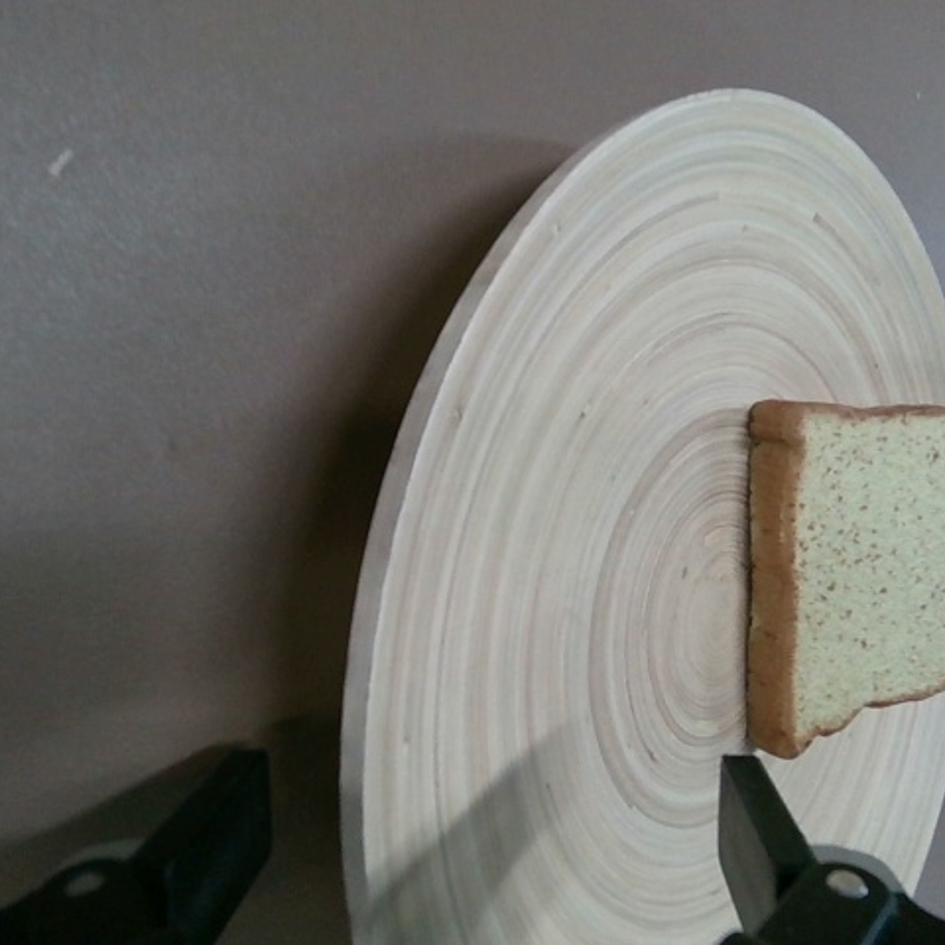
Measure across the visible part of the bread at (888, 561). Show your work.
Actual size ≈ 10.6 cm
Edge pixels: (887, 704), (890, 409)
Apparent size = √((890 - 887)² + (704 - 409)²) = 295 px
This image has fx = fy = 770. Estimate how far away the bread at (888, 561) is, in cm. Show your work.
Distance = focal length × actual size / apparent size = 770 × 10.6 / 295 = 27.7 cm
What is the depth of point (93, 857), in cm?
10.8
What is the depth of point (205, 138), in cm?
14.0
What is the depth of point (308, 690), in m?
0.16
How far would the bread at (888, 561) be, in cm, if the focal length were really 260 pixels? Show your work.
Distance = focal length × actual size / apparent size = 260 × 10.6 / 295 = 9.3 cm
